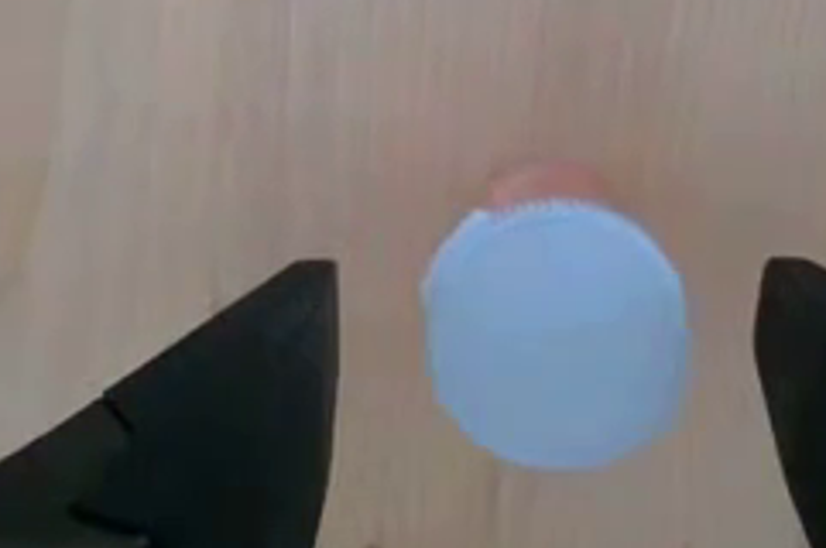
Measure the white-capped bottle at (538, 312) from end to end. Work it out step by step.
Physical size ≈ 2.9 cm
Edge pixels: (457, 223), (652, 439)
Size in pixels = √((652 - 457)² + (439 - 223)²) = 291 px
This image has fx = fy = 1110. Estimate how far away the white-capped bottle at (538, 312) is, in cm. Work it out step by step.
Distance from the camera = focal length · physical size / size in pixels = 1110 · 2.9 / 291 = 11.1 cm
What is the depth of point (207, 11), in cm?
17.1
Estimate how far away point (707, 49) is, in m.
0.167
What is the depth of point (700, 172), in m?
0.169
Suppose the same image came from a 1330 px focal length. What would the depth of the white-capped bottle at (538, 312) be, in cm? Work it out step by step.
Distance from the camera = focal length · physical size / size in pixels = 1330 · 2.9 / 291 = 13.3 cm
